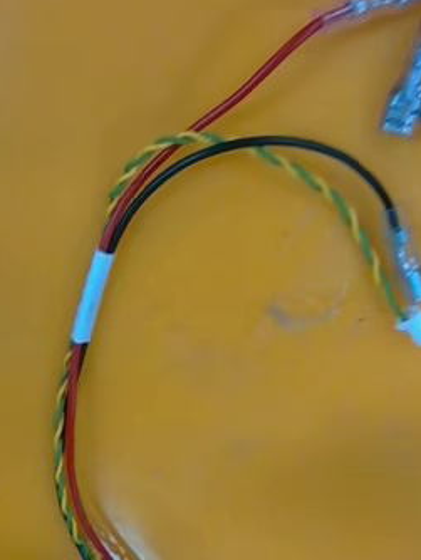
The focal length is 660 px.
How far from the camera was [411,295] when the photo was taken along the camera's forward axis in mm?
150

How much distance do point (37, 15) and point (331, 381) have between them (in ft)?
0.338

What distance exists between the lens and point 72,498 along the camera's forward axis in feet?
0.556

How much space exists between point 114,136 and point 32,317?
47 millimetres

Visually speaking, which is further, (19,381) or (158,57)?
(19,381)

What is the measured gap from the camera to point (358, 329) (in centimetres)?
15.4

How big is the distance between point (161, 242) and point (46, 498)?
77mm

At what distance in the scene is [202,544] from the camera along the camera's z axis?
17.2 centimetres

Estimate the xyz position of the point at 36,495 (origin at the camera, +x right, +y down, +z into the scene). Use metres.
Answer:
(-0.047, 0.058, 0.170)

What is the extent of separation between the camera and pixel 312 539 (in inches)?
6.71

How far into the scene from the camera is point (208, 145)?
0.469 feet

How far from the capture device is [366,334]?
0.154 meters

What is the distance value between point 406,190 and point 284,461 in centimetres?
7.1

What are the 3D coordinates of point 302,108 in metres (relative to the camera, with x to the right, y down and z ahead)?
(0.019, -0.035, 0.141)

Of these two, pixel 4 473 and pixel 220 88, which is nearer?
pixel 220 88

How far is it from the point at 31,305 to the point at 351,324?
0.075 metres

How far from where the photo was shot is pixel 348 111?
141mm

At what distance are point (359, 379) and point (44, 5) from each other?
4.21 inches

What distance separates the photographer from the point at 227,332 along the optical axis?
0.155 meters

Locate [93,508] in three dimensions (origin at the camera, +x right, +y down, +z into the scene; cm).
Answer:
(-3.1, 6.1, 17.1)

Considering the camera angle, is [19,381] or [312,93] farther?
[19,381]
